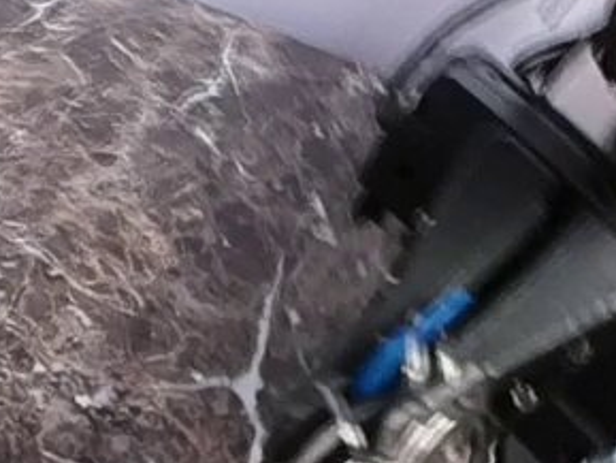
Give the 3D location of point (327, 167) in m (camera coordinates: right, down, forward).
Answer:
(0.013, -0.043, 0.498)

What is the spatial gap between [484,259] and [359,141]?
1.355 ft

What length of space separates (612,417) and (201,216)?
28.8cm

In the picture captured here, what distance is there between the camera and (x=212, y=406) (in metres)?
0.310

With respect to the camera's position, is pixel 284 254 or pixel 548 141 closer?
pixel 548 141

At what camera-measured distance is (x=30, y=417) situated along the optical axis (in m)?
0.275

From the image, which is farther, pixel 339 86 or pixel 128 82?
pixel 339 86

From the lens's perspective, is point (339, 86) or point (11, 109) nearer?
point (11, 109)

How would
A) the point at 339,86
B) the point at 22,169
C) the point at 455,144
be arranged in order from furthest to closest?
the point at 339,86 → the point at 22,169 → the point at 455,144

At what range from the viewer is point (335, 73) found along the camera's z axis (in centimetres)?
62.8

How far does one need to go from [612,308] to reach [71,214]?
0.307 m

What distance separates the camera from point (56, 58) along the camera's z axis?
0.500m

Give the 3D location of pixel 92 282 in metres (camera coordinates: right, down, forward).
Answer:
(-0.105, 0.024, 0.345)

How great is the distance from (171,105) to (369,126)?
0.526ft

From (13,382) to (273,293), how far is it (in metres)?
0.147

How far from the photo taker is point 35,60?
48.9 cm

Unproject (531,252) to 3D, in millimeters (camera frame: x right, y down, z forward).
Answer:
(45, 4, 144)

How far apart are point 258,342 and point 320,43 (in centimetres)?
46.1

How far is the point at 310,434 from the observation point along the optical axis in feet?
0.403

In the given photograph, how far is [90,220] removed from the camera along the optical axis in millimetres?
379

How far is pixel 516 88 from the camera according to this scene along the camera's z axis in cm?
17.2

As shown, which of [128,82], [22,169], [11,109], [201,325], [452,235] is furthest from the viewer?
[128,82]

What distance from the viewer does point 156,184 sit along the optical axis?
42.3 centimetres
